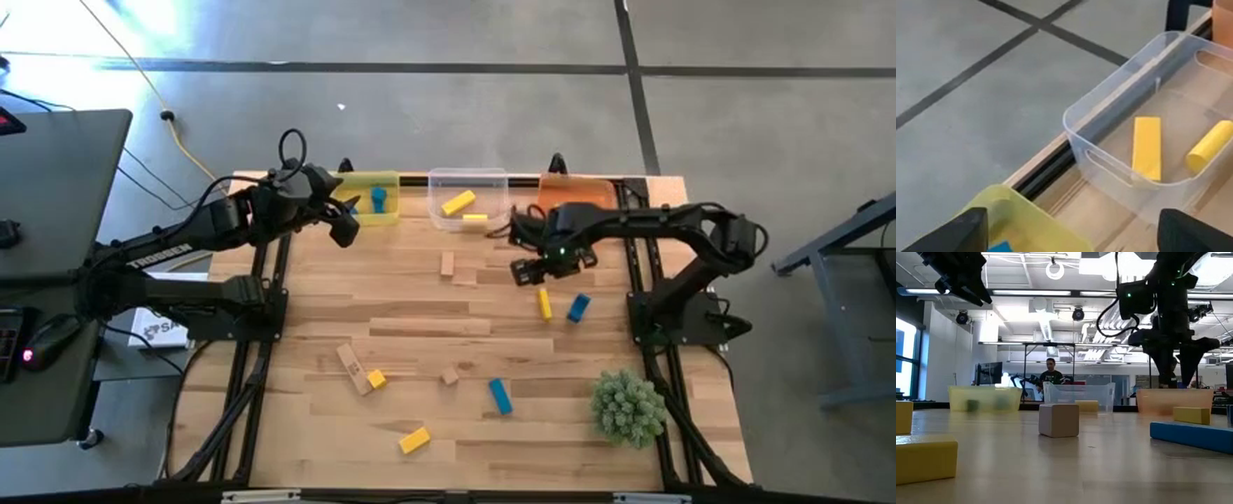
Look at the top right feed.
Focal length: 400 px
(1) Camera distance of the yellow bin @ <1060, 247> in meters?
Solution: approximately 0.37 m
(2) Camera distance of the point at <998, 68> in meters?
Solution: approximately 2.00 m
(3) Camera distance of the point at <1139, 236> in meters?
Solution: approximately 0.39 m
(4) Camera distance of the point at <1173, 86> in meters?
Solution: approximately 0.53 m
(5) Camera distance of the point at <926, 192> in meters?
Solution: approximately 1.50 m
